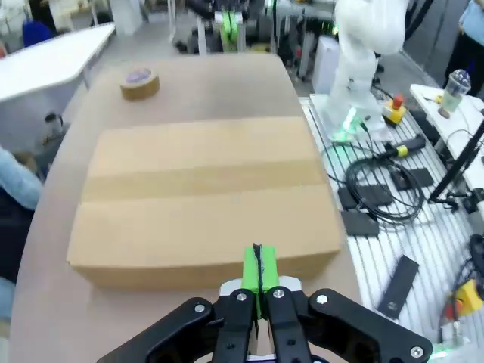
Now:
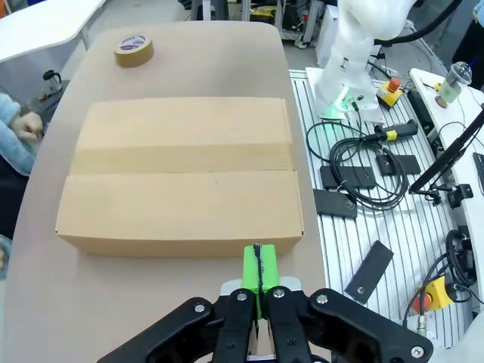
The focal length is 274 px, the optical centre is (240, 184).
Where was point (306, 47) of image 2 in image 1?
[302, 81]
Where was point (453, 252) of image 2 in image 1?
[477, 256]
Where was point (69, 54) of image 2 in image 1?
[68, 100]
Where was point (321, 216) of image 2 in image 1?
[346, 236]
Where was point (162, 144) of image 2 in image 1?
[181, 166]
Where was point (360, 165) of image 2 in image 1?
[375, 183]
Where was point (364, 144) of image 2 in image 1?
[377, 162]
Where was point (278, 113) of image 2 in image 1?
[297, 130]
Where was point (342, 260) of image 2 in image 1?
[369, 278]
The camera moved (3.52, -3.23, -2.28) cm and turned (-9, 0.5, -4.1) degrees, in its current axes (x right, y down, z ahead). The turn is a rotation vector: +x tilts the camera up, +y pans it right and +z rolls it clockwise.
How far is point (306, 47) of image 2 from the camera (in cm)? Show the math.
Match in image 1: (302, 81)
Lens distortion: too large to triangulate
Estimated depth ≈ 221.7 cm
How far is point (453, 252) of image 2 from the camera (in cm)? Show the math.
Match in image 1: (477, 256)
Lens distortion: too large to triangulate
Estimated depth ≈ 52.9 cm
